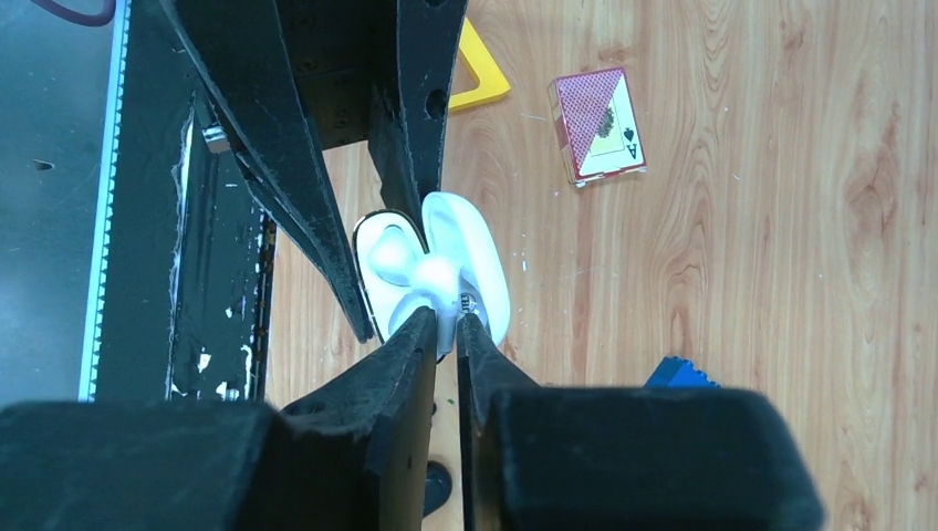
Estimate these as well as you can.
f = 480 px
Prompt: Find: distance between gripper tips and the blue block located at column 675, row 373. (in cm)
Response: around 31.8 centimetres

